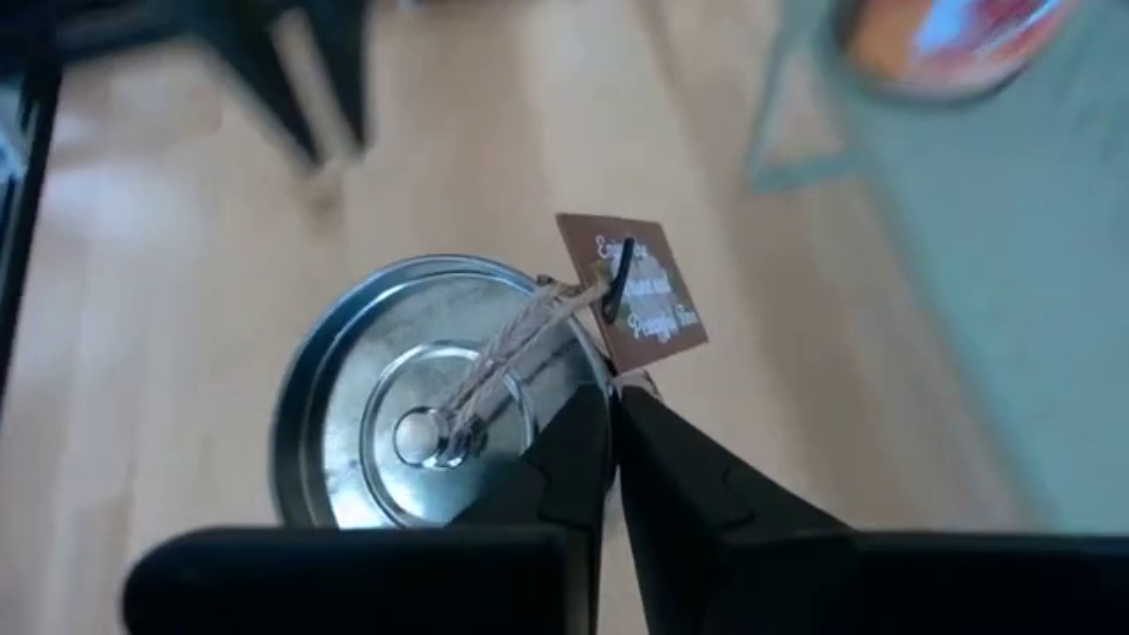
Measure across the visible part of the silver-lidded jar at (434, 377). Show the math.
Real size: about 6.5 cm
Endpoints: (278, 504), (519, 309)
Size in pixels = sqrt((519 - 278)^2 + (504 - 309)^2) = 310 px
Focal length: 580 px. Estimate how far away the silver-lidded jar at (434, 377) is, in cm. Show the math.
Distance from the camera = focal length * real size / size in pixels = 580 * 6.5 / 310 = 12.2 cm
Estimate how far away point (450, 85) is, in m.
0.423
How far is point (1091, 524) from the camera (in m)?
0.277
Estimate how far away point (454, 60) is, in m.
0.431
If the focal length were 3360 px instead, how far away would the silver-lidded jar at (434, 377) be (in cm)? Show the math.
Distance from the camera = focal length * real size / size in pixels = 3360 * 6.5 / 310 = 70.5 cm
